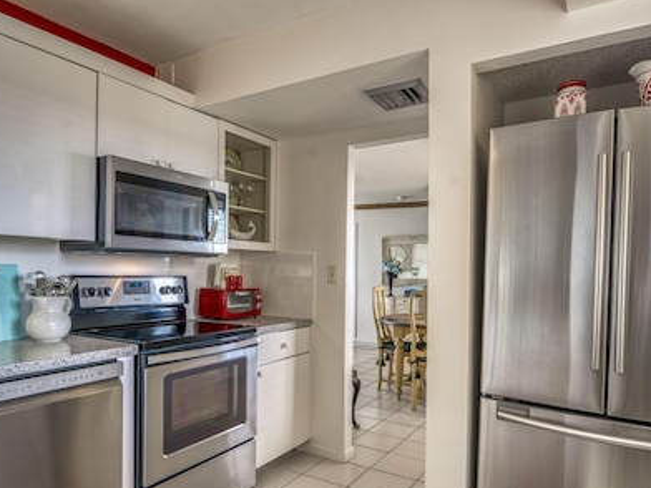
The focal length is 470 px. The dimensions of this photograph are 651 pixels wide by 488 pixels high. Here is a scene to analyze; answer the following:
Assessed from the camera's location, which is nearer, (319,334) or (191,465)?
(191,465)

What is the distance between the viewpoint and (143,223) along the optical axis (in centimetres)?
233

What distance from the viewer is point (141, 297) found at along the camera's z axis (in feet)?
8.64

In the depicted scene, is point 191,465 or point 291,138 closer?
point 191,465

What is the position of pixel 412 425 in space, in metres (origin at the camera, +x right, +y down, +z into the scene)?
(0.72, 1.53, 3.88)

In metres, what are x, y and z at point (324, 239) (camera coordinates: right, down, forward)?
(-0.02, -0.02, 3.20)

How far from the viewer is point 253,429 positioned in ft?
8.28

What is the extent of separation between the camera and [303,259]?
3261 mm

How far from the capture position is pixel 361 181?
254 inches

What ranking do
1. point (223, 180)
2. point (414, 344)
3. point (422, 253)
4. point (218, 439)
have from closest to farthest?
point (218, 439), point (223, 180), point (414, 344), point (422, 253)

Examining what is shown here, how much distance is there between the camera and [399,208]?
317 inches

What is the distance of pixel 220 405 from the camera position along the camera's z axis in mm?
2321

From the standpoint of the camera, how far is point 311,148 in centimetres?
330

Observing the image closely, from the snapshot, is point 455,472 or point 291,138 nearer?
point 455,472

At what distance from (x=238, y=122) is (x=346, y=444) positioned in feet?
7.33

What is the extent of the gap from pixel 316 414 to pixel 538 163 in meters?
2.16

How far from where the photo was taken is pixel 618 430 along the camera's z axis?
1.67 meters

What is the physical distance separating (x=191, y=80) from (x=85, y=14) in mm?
651

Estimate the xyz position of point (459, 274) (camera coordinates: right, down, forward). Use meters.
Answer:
(0.54, 0.13, 1.96)

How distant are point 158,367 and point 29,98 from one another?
4.19 ft

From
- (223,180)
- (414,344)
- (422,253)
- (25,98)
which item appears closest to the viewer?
(25,98)

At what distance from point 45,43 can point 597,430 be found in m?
2.68

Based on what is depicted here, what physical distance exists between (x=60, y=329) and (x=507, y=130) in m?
2.06
